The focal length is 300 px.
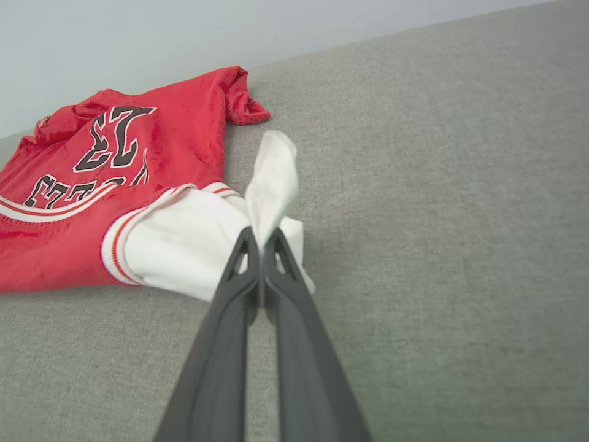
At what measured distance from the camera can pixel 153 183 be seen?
0.207 m

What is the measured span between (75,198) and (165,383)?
7.04 inches

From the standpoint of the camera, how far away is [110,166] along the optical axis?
0.796 feet

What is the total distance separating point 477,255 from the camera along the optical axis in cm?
15.4

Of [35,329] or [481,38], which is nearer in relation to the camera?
[35,329]

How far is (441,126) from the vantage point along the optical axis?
20.9 cm

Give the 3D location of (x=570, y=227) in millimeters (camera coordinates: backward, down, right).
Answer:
(-155, 3, 132)

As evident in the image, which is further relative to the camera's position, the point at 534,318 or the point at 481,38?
the point at 481,38

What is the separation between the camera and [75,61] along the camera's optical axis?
1.692 ft

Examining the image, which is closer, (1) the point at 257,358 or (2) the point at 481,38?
(1) the point at 257,358

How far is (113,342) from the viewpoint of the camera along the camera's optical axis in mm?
158

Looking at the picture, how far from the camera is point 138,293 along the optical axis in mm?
172

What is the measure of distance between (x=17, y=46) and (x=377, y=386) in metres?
0.787

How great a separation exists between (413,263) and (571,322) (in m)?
0.064

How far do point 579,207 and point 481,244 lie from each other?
0.054 m

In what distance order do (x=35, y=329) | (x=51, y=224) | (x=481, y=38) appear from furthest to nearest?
(x=481, y=38) > (x=51, y=224) > (x=35, y=329)

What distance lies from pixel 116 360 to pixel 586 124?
0.307 metres

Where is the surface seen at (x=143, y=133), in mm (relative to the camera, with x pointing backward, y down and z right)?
(-244, -76, -131)

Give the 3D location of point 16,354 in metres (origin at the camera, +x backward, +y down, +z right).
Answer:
(-0.166, 0.086, -0.177)

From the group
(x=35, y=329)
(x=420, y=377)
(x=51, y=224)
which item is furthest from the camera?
(x=51, y=224)

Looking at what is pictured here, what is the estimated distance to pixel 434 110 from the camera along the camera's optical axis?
22.1 cm

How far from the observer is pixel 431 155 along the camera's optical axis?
0.639 ft

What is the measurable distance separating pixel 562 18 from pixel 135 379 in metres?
0.444
